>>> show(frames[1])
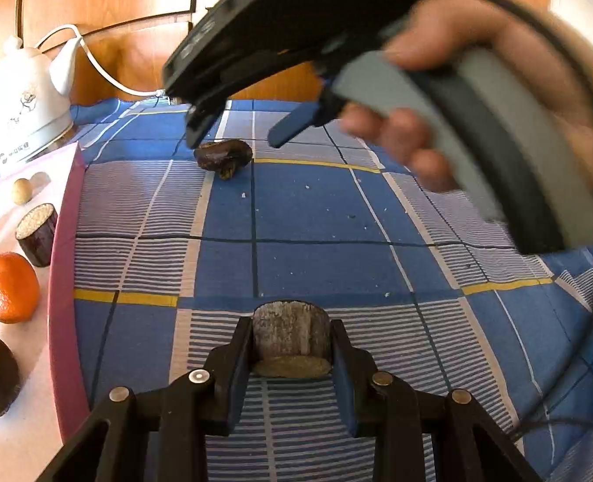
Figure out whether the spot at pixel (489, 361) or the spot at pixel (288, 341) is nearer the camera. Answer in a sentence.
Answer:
Between the spot at pixel (288, 341) and the spot at pixel (489, 361), the one closer to the camera is the spot at pixel (288, 341).
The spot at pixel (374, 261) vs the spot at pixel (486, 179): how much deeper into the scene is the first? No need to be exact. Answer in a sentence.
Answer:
Along the optical axis, the spot at pixel (374, 261) is offset behind the spot at pixel (486, 179) by 11 cm.
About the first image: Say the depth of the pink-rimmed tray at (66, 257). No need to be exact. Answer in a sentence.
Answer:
The depth of the pink-rimmed tray at (66, 257) is 11 cm.
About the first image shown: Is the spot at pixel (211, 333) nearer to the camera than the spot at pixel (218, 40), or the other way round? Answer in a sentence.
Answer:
The spot at pixel (218, 40) and the spot at pixel (211, 333) differ in depth, and the closer of them is the spot at pixel (218, 40).
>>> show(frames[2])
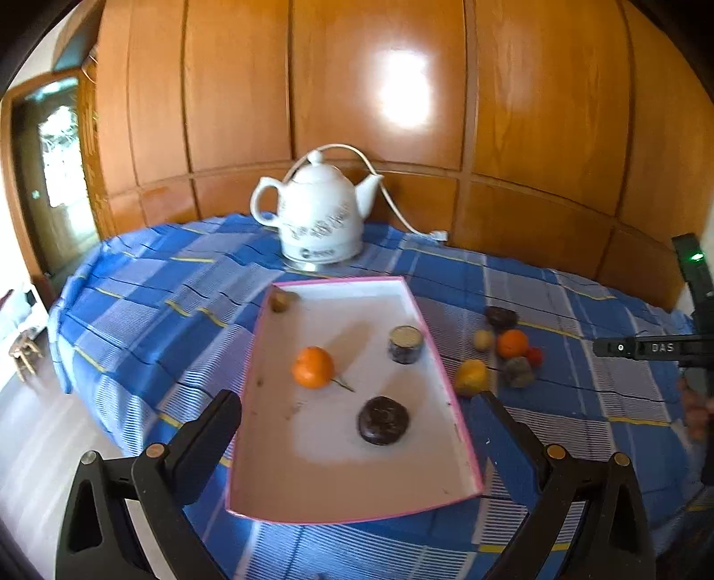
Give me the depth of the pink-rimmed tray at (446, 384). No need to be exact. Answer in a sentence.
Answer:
The depth of the pink-rimmed tray at (446, 384) is 24 cm.
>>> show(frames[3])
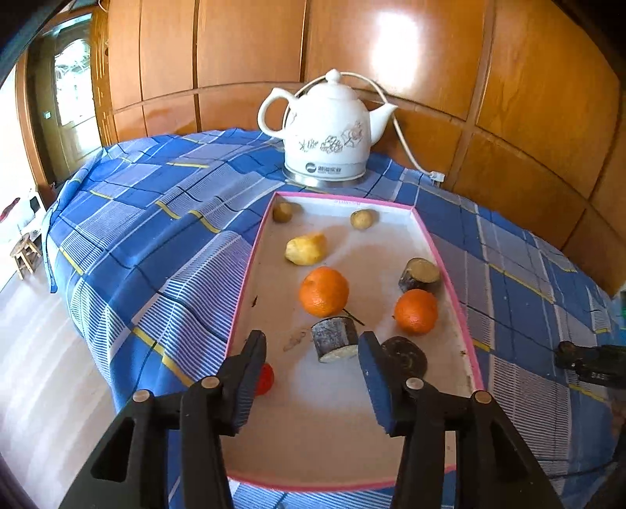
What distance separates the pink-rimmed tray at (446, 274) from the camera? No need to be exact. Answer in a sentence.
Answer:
The camera is separated from the pink-rimmed tray at (446, 274) by 22 cm.
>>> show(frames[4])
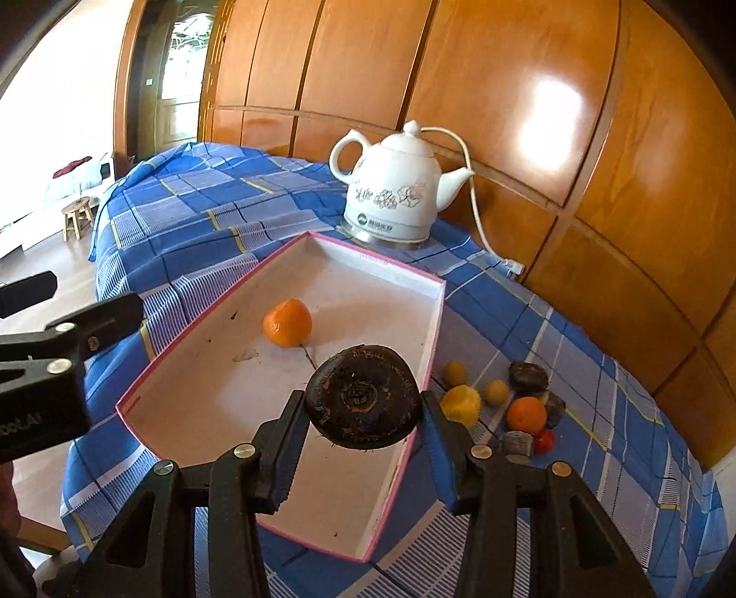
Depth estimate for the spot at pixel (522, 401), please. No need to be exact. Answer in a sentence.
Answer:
In camera coordinates, the spot at pixel (522, 401) has a depth of 23 cm.
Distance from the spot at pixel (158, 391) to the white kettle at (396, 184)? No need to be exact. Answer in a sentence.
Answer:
The white kettle at (396, 184) and the spot at pixel (158, 391) sit about 38 cm from each other.
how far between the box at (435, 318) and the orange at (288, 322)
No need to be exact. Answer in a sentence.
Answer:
Measured in 3D, the distance from the box at (435, 318) to the orange at (288, 322) is 15 cm.
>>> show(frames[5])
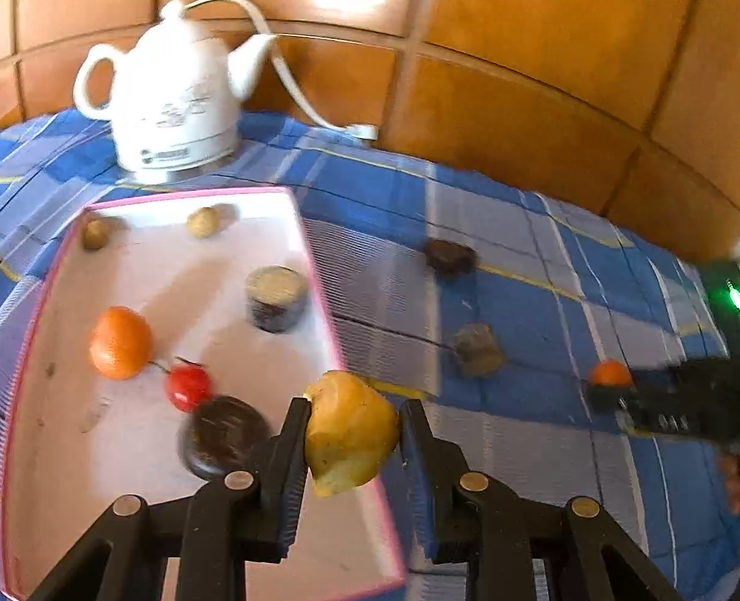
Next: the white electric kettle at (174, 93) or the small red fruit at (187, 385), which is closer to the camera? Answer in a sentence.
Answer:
Between the small red fruit at (187, 385) and the white electric kettle at (174, 93), the nearer to the camera turns out to be the small red fruit.
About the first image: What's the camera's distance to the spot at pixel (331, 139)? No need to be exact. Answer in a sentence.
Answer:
The photo places the spot at pixel (331, 139) at a depth of 31 cm.
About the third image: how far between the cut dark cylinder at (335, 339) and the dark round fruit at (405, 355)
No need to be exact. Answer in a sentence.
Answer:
distance from the cut dark cylinder at (335, 339) to the dark round fruit at (405, 355) is roughly 5 cm
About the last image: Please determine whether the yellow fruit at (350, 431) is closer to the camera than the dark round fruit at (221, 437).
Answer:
yes
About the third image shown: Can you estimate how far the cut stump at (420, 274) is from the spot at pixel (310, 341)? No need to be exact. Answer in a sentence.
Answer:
Measured in 3D, the distance from the spot at pixel (310, 341) to the cut stump at (420, 274) is 12 cm.
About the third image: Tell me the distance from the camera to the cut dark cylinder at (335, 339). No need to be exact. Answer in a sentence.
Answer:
The camera is separated from the cut dark cylinder at (335, 339) by 16 cm.
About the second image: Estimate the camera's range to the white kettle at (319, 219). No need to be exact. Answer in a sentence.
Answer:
The camera depth at the white kettle at (319, 219) is 42 cm.
